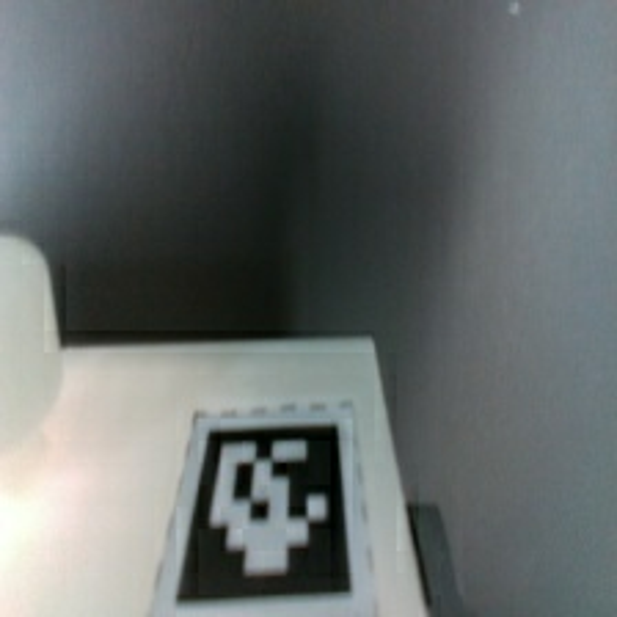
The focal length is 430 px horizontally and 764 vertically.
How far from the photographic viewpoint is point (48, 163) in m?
0.102

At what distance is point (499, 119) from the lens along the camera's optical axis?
10.8cm

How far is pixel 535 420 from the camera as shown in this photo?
5.00 inches

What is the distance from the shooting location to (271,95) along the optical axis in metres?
0.102

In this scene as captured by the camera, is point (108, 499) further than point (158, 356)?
No

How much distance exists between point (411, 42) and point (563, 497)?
0.301ft

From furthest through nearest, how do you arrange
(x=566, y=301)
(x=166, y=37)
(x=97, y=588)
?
(x=566, y=301) > (x=166, y=37) > (x=97, y=588)

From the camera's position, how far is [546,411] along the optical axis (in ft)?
0.416

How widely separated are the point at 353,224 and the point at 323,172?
1.1 centimetres

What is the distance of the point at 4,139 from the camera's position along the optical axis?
0.100 meters

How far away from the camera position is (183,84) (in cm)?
10.1

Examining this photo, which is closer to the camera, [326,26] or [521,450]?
[326,26]

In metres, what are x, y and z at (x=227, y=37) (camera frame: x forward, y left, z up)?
(0.099, 0.019, 0.034)

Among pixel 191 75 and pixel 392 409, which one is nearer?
pixel 191 75

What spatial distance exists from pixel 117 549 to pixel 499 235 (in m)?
0.098

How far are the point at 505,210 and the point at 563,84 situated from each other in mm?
21

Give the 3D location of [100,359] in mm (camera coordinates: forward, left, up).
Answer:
(110, 54, -8)

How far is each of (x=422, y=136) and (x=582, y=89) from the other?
0.040 metres

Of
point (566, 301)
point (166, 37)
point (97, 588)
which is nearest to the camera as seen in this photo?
point (97, 588)

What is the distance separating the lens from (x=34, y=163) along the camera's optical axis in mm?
102

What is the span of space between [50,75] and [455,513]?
0.412 ft

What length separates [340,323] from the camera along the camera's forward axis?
0.116 metres

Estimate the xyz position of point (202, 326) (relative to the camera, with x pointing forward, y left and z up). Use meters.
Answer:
(0.113, 0.029, -0.003)
